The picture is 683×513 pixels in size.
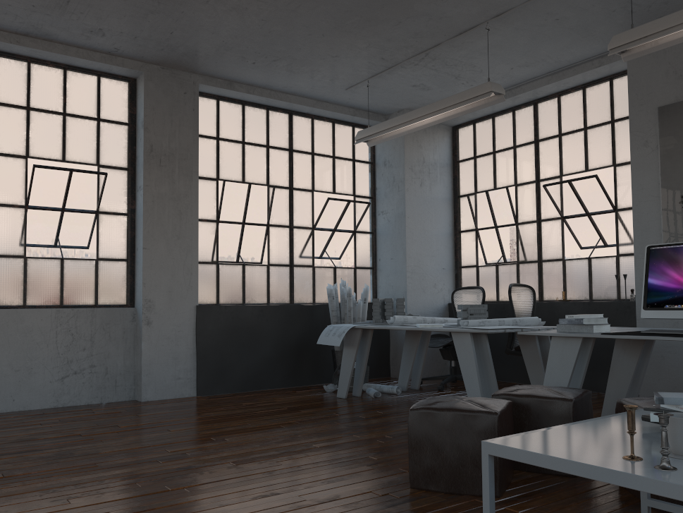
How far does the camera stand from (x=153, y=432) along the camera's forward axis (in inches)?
174

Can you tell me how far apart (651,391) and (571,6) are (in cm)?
338

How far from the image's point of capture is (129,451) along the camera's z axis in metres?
3.86

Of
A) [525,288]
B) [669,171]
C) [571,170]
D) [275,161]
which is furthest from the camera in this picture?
[275,161]

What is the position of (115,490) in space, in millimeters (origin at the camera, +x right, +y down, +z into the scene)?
(-1100, 1141, 3033)

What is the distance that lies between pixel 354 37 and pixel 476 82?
5.73ft

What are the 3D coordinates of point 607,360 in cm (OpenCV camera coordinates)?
(260, 101, 606)

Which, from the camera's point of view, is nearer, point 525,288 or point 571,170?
point 525,288

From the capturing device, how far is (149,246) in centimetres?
603

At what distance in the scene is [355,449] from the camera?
3835 mm

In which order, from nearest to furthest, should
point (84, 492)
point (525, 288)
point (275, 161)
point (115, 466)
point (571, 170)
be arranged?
point (84, 492), point (115, 466), point (525, 288), point (571, 170), point (275, 161)

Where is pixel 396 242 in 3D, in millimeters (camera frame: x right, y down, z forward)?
(672, -172, 7637)

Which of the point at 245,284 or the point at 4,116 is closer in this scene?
the point at 4,116

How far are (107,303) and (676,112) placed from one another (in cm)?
547

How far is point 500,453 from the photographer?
6.37 ft

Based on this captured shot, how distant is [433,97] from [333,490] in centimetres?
526

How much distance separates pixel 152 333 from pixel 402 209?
3272 millimetres

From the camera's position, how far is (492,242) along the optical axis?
7.59 meters

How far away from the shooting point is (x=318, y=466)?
344 cm

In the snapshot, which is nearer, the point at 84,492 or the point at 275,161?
the point at 84,492

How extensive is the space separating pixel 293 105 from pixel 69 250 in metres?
9.95

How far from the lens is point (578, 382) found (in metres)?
4.08

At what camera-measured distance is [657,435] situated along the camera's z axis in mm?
2055
